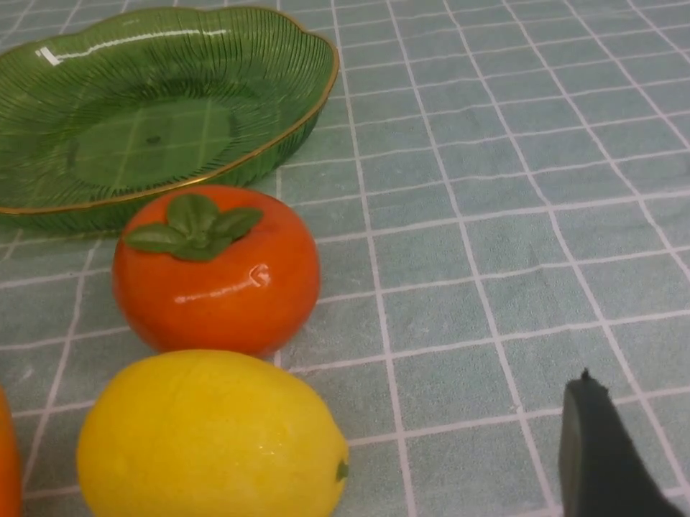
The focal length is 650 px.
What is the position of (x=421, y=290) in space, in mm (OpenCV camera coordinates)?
(37, 16, 315)

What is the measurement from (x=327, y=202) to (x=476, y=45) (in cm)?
22.4

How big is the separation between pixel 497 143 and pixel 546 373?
0.599 feet

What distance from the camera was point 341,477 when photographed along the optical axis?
0.211m

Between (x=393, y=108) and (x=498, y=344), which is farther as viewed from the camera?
(x=393, y=108)

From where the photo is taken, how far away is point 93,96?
0.494 m

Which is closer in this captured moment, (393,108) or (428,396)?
(428,396)

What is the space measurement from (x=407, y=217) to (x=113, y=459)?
209mm

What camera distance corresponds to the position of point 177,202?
0.269 meters

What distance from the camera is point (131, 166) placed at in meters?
0.432

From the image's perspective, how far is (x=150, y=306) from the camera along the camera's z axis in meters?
0.255

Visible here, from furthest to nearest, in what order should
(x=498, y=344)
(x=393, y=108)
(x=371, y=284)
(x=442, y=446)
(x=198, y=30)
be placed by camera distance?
(x=198, y=30) > (x=393, y=108) > (x=371, y=284) > (x=498, y=344) > (x=442, y=446)

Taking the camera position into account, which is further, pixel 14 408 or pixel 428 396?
pixel 14 408

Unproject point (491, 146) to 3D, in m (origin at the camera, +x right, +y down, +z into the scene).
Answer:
(0.091, -0.071, 0.403)

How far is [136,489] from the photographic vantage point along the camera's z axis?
0.190m

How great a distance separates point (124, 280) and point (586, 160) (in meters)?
0.265

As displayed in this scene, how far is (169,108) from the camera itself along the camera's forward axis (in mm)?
484

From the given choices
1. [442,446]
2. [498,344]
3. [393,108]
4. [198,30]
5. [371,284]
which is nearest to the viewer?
[442,446]

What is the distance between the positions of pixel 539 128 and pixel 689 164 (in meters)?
0.093

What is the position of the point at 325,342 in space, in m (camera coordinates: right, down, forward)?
(-0.009, 0.038, 0.298)

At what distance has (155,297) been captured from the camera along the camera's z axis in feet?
0.834

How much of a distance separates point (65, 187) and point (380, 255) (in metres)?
0.210

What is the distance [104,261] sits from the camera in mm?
358
